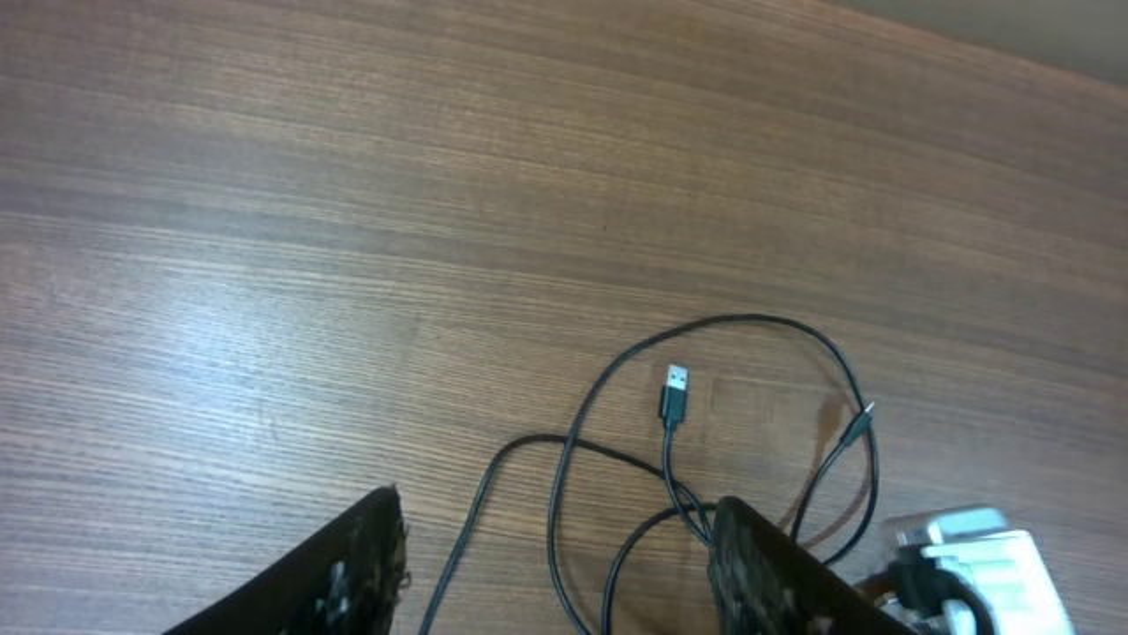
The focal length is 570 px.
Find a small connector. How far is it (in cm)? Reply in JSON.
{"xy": [675, 390], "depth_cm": 31.1}
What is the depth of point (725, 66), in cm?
37.5
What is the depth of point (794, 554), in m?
0.07
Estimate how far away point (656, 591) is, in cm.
29.0
